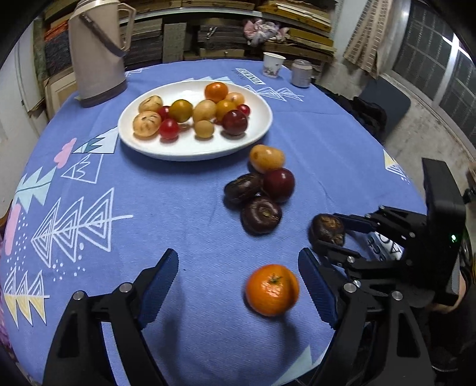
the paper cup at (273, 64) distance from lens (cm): 46.4
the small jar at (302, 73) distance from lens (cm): 44.4
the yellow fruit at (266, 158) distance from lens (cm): 21.5
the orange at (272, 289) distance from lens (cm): 12.6
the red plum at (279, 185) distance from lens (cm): 19.7
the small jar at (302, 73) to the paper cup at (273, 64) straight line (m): 0.098
